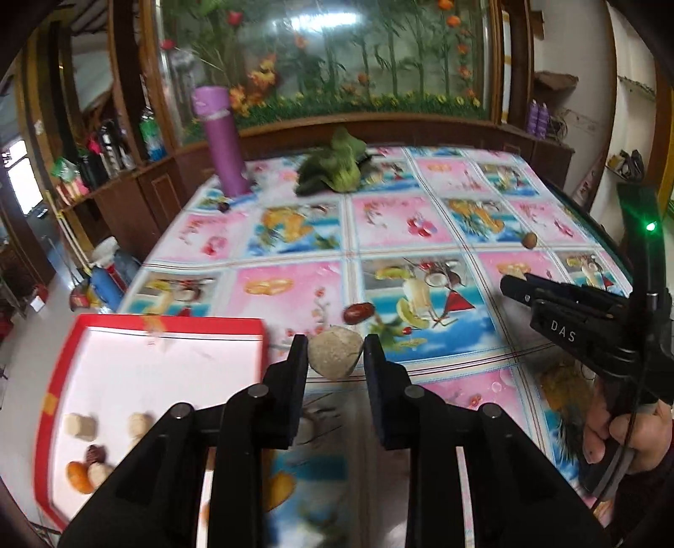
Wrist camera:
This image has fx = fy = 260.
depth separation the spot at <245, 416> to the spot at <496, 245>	8.9 inches
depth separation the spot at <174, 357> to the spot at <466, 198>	7.2 inches
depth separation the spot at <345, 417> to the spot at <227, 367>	1.2 inches
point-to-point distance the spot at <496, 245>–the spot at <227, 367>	13.4 inches
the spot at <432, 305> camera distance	9.3 inches
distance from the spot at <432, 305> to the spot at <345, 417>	5.2 inches
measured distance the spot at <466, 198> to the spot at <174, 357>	18.5 inches
